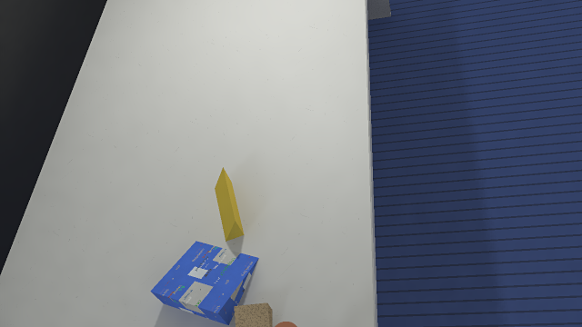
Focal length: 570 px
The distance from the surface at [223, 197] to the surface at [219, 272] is 0.126m.
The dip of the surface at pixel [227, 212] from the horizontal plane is 54°.
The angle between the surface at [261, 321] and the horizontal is 25°.
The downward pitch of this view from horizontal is 51°.
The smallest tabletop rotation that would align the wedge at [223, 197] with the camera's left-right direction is 75°.
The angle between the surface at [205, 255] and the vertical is 67°.
